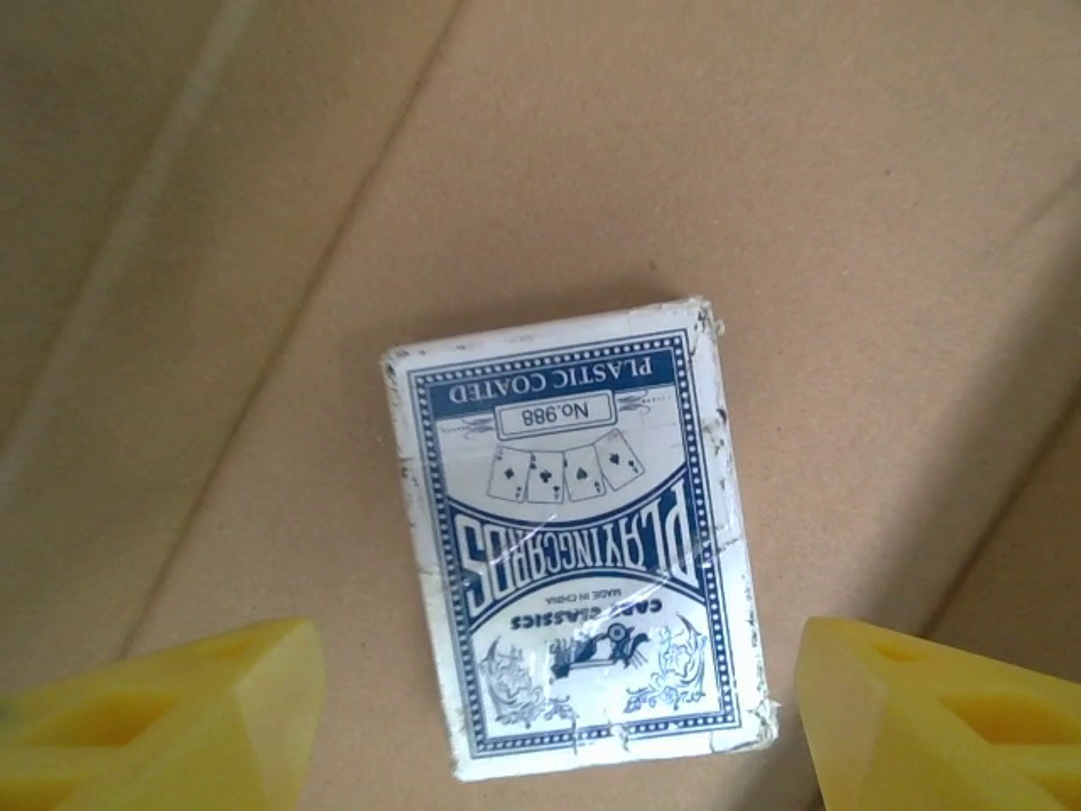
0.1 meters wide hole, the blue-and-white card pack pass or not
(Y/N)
Y
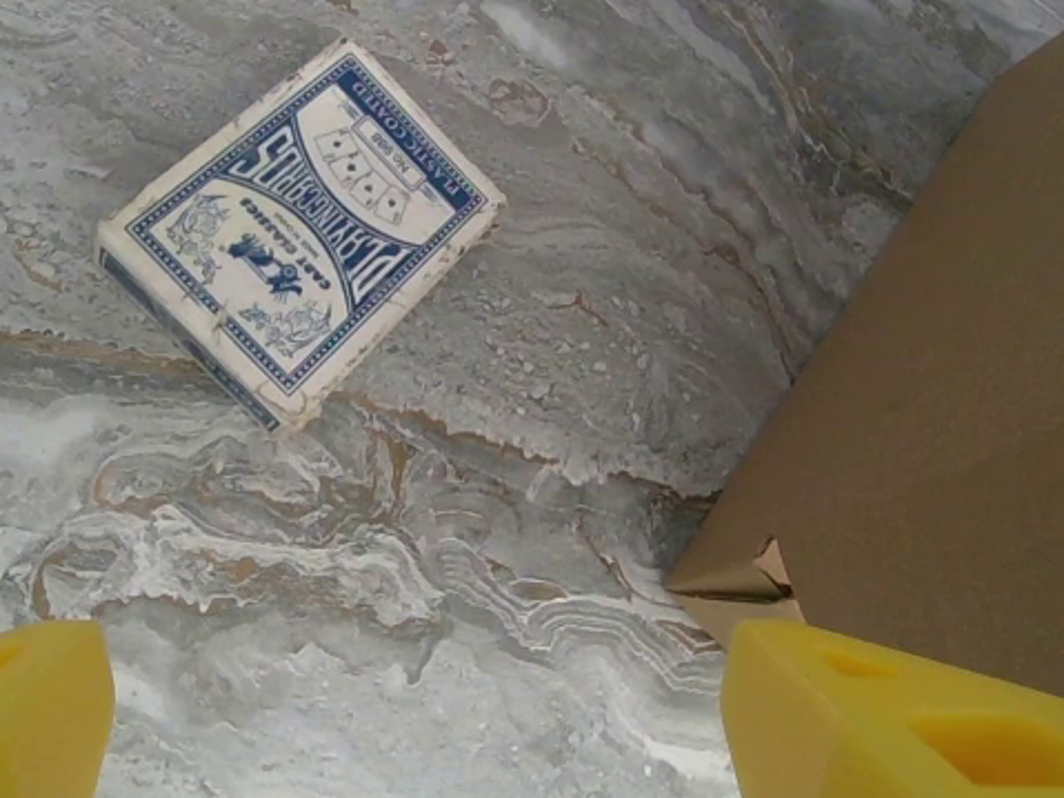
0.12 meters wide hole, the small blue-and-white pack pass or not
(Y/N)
Y
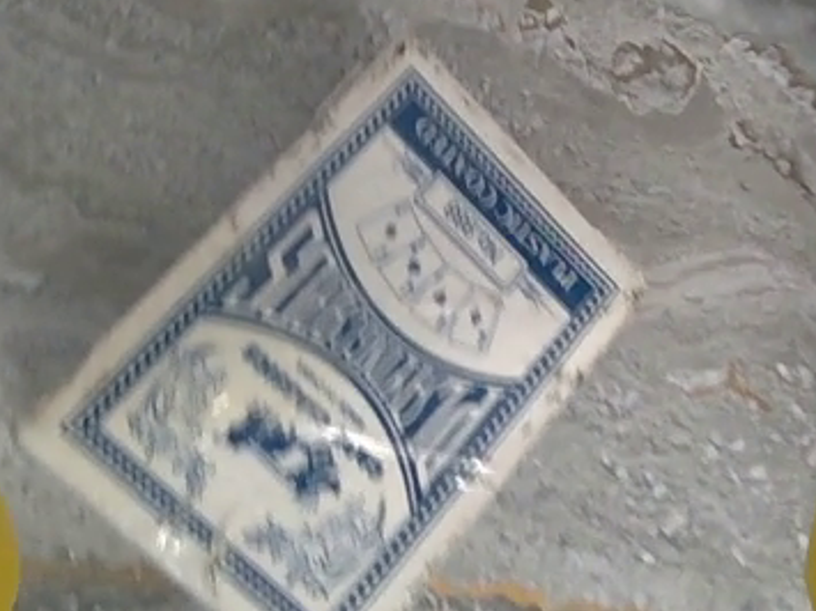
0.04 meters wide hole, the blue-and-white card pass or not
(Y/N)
N
